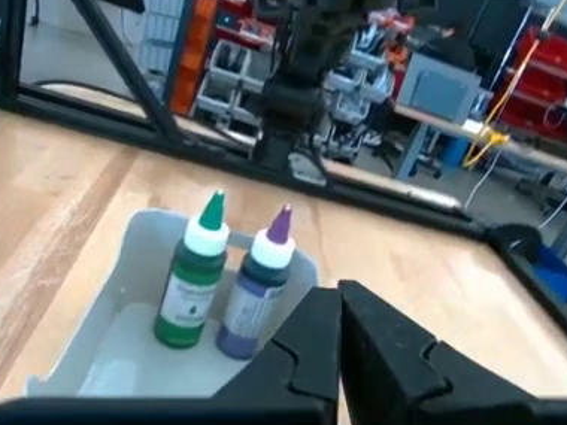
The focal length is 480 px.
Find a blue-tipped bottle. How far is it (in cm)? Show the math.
Pixel: (263, 272)
Opposite edges: (239, 273), (282, 290)
Size in the image = sqrt((282 - 239)^2 + (290 - 273)^2) = 46 px
Actual size ≈ 3.2 cm
Depth = focal length * actual size / size in the image = 480 * 3.2 / 46 = 33.4 cm
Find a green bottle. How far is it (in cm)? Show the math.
Pixel: (196, 272)
Opposite edges: (172, 261), (220, 277)
Size in the image = sqrt((220 - 172)^2 + (277 - 261)^2) = 51 px
Actual size ≈ 3.3 cm
Depth = focal length * actual size / size in the image = 480 * 3.3 / 51 = 31.1 cm
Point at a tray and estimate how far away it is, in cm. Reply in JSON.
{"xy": [117, 364], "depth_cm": 31.4}
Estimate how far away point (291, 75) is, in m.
0.613
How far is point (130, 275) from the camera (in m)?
0.347
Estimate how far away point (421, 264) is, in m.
0.613
